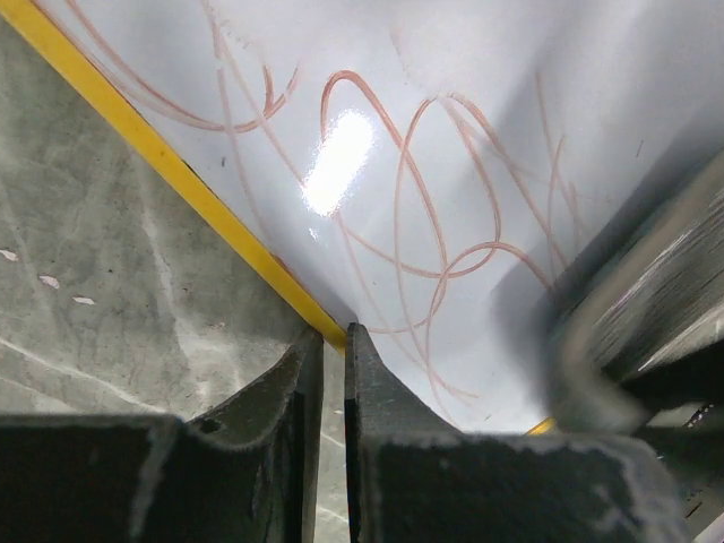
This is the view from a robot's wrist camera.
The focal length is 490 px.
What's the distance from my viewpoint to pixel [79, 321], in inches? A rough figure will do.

The camera is 5 in from pixel [79, 321].

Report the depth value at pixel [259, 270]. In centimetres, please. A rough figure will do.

That's 13 cm.

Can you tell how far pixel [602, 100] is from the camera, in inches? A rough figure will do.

Pixel [602, 100] sits about 6 in away.

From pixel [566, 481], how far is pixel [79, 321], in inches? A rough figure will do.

I'd say 5 in.

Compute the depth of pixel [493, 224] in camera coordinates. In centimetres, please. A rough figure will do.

15 cm or so.

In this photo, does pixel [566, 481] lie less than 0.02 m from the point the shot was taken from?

No

